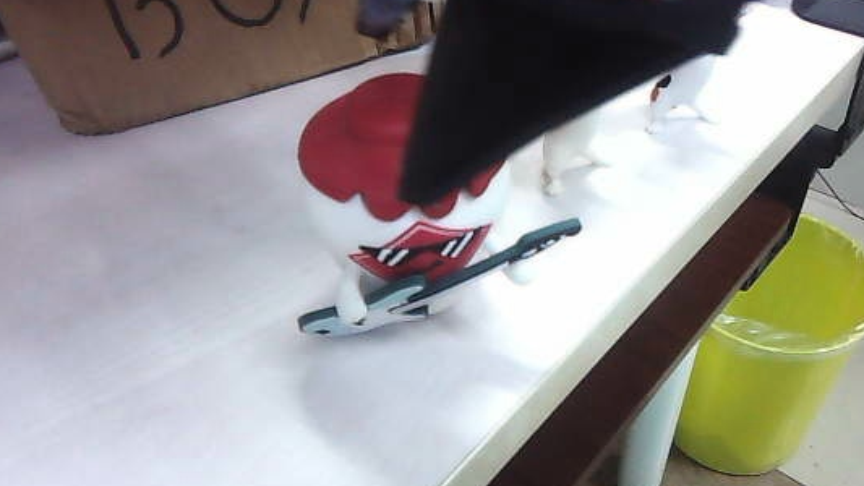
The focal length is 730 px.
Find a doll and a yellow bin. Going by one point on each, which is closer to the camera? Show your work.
Doll: pixel (399, 224), depth ≈ 20.4 cm
Yellow bin: pixel (780, 345), depth ≈ 83.8 cm
Depths: 20.4 < 83.8
Answer: doll
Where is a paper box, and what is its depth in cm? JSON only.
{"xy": [180, 5], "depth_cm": 32.0}
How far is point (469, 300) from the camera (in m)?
0.25
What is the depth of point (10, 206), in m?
0.30
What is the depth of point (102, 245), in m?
0.28
